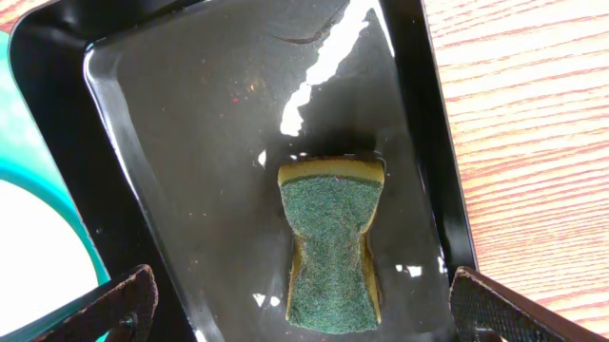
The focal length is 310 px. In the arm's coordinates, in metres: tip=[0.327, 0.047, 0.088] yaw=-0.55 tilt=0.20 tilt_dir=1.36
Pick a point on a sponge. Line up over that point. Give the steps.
Sponge: at (331, 249)
Going straight down, the gripper lands at: (310, 209)
Error right in the image ≈ 0.011 m
Error up in the image ≈ -0.022 m
Image right, in the arm's axes = (cos(yaw), sin(yaw)) = (cos(-0.55), sin(-0.55)) = (0.853, -0.523)
Image up, in the arm's axes = (-sin(yaw), cos(yaw)) = (0.523, 0.853)
Move = error right × image right + error up × image up = 0.011 × (0.853, -0.523) + (-0.022) × (0.523, 0.853) = (-0.002, -0.025) m
Target = tip + move = (0.327, 0.047) + (-0.002, -0.025) = (0.325, 0.022) m
Length of the move = √((-0.002)² + (-0.025)²) = 0.025 m
Lined up to begin with (within 0.02 m)? 0.025 ≥ 0.02, so no
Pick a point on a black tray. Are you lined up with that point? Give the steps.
Black tray: at (190, 123)
Going straight down, the gripper lands at: (310, 209)
Error right in the image ≈ -0.073 m
Error up in the image ≈ 0.040 m
Image right, in the arm's axes = (cos(yaw), sin(yaw)) = (cos(-0.55), sin(-0.55)) = (0.853, -0.523)
Image up, in the arm's axes = (-sin(yaw), cos(yaw)) = (0.523, 0.853)
Move = error right × image right + error up × image up = -0.073 × (0.853, -0.523) + 0.040 × (0.523, 0.853) = (-0.041, 0.072) m
Target = tip + move = (0.327, 0.047) + (-0.041, 0.072) = (0.286, 0.119) m
Length of the move = √((-0.041)² + 0.072²) = 0.083 m
Lined up (within 0.02 m)? 0.083 ≥ 0.02, so no
